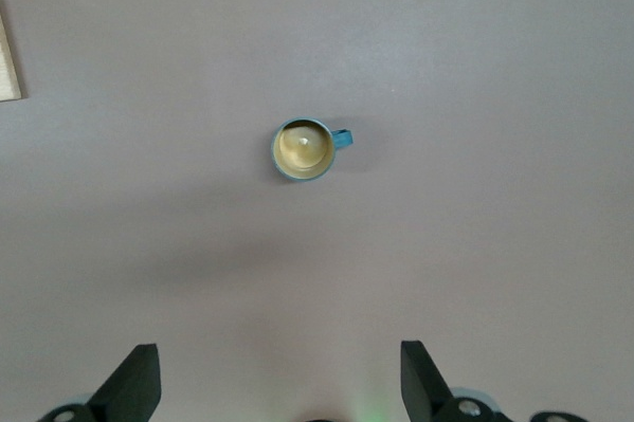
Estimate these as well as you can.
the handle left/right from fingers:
0.066 m right.
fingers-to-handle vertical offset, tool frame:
0.096 m up.
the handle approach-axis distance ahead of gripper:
0.429 m.
